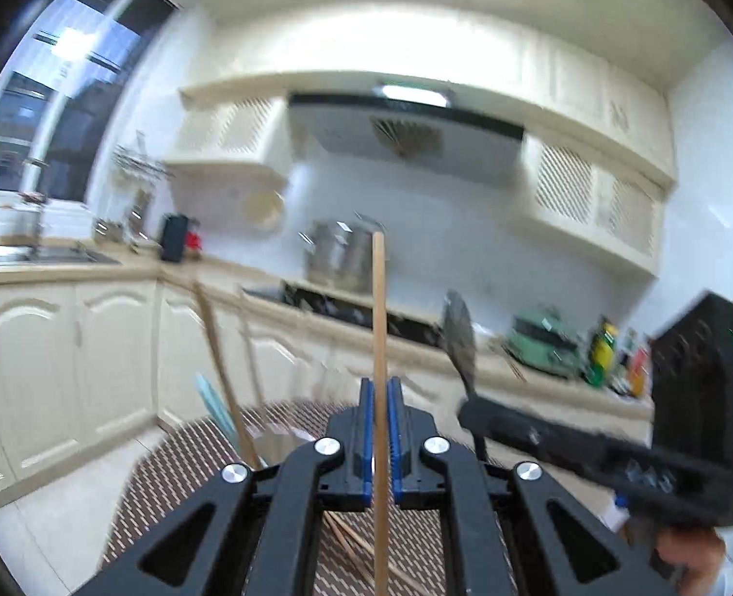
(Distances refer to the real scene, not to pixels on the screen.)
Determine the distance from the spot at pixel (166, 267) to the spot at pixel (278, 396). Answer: approx. 0.752m
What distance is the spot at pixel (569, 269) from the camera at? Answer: approx. 1.175m
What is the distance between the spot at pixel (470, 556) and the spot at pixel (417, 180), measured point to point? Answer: approx. 1.457m
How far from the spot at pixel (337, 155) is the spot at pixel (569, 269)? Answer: approx. 1.282m
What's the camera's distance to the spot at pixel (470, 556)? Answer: approx. 0.038m
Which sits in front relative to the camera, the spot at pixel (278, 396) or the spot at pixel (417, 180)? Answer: the spot at pixel (278, 396)
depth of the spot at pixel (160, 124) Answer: approx. 1.162m
